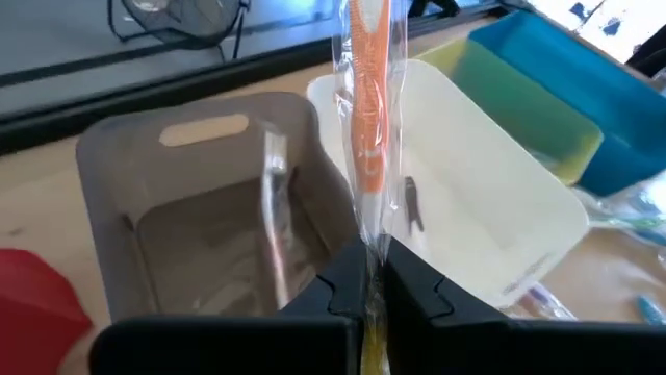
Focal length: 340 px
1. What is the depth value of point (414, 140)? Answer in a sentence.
The distance from the camera to point (414, 140) is 13.4 inches.
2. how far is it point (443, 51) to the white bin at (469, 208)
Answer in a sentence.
The straight-line distance between point (443, 51) and the white bin at (469, 208) is 7.2 inches.
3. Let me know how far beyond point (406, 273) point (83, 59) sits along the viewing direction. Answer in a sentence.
The extra depth of point (83, 59) over point (406, 273) is 53.4 inches.
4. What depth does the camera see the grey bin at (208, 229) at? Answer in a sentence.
Measured from the camera, the grey bin at (208, 229) is 9.7 inches away.
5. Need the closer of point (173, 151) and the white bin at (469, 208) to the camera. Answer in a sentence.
Comparing how far point (173, 151) and the white bin at (469, 208) are from the camera, the nearer is point (173, 151).
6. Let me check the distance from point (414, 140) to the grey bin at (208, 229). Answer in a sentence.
The Euclidean distance from point (414, 140) to the grey bin at (208, 229) measures 8.4 inches.
